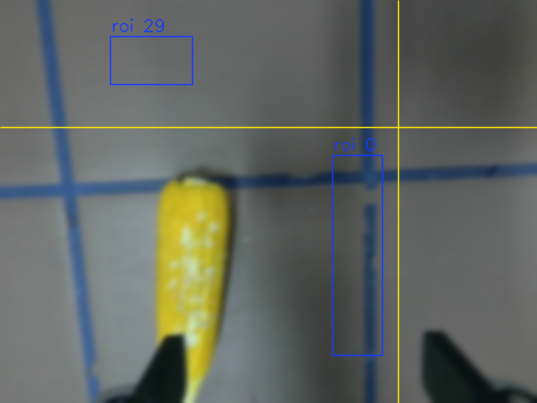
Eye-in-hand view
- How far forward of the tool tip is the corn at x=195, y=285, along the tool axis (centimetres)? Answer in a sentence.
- It's 10.8 centimeters.
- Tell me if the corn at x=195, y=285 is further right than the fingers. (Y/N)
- N
